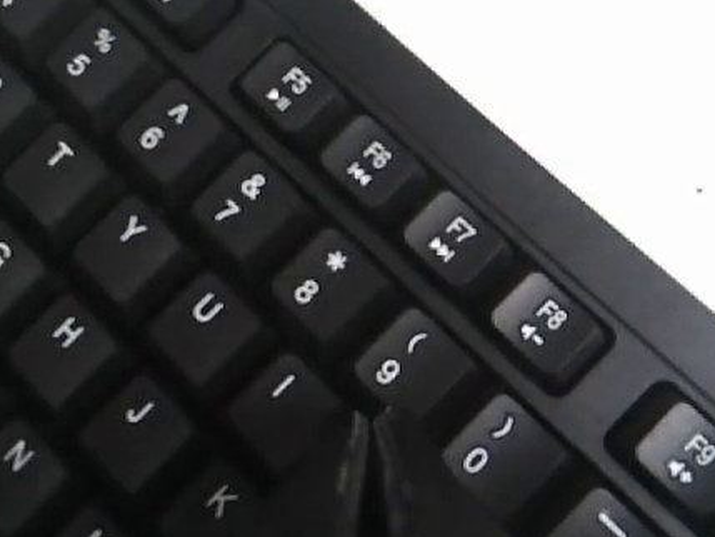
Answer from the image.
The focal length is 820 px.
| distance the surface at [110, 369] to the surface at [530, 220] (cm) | 7.3 |
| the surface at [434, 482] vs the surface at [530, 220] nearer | surface at [434, 482] |
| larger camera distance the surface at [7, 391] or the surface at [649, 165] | surface at [649, 165] |
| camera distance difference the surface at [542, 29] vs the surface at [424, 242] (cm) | 3.2 |
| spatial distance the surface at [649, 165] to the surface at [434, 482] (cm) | 9.0 |
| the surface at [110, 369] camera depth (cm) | 13.4 |
